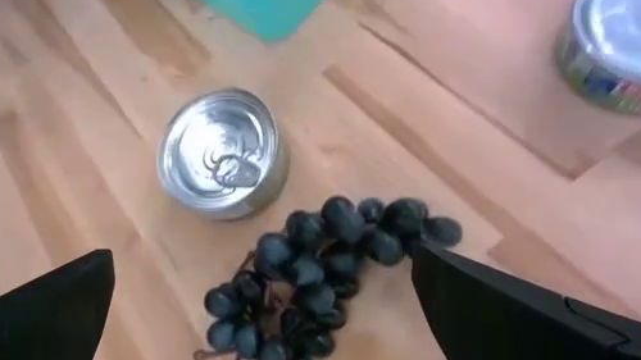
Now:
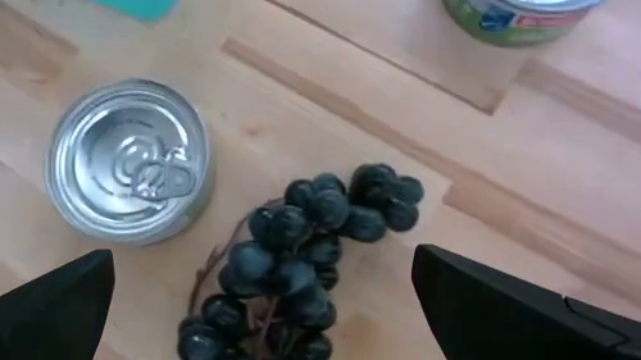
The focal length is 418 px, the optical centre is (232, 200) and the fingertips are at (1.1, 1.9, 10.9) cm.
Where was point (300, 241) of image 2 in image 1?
[322, 247]
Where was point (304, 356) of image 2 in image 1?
[304, 343]
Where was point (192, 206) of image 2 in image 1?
[252, 198]
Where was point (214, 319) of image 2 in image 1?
[240, 288]
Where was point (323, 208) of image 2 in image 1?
[340, 221]
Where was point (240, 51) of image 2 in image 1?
[338, 79]
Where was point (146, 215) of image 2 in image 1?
[216, 196]
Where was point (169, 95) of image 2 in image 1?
[259, 106]
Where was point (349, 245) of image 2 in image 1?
[381, 266]
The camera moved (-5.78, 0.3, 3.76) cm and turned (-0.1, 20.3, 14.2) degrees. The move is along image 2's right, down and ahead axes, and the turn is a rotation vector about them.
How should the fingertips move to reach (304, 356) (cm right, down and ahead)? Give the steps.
In image 1: (304, 343)
Lens distortion: small
Corrected for the turn = (304, 343) rotated by (0.1, -20.3, -14.2) degrees = (189, 337)
Shift in x = 189 - 304 = -115 px
Pixels from centre = 189 - 232 = -43 px
Depth = (focal length × move right - pixels from centre × move ahead) / shift = (418 × (-5.78) - (-43) × 3.76) / (-115) = (-2416.04 - (-161.68)) / (-115) = -2254.36 / (-115) = 19.6 cm
Right of the camera = (x - centre x) × depth / focal length = (304 - 232) × 19.6 / 418 = 3.4 cm
Down from the camera = (y - centre y) × depth / focal length = (356 - 200) × 19.6 / 418 = 7.3 cm
From the fingertips = (right, down, depth) - fingertips = (3.4, 7.3, 19.6) - (1.1, 1.9, 10.9) = (2.3, 5.4, 8.7) cm
Between the fingers? no
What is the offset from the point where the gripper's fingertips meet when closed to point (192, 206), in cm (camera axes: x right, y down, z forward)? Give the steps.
In image 1: (252, 198)
Lens distortion: small
Corrected for the turn = (252, 198) rotated by (0.1, -20.3, -14.2) degrees = (100, 211)
Shift in x = 100 - 192 = -92 px
Pixels from centre = 100 - 232 = -132 px
Depth = (focal length × move right - pixels from centre × move ahead) / shift = (418 × (-5.78) - (-132) × 3.76) / (-92) = (-2416.04 - (-496.32)) / (-92) = -1919.72 / (-92) = 20.9 cm
Right of the camera = (x - centre x) × depth / focal length = (192 - 232) × 20.9 / 418 = -2.0 cm
Down from the camera = (y - centre y) × depth / focal length = (206 - 200) × 20.9 / 418 = 0.3 cm
From the fingertips = (right, down, depth) - fingertips = (-2.0, 0.3, 20.9) - (1.1, 1.9, 10.9) = (-3.1, -1.6, 10.0) cm
Between the fingers? no
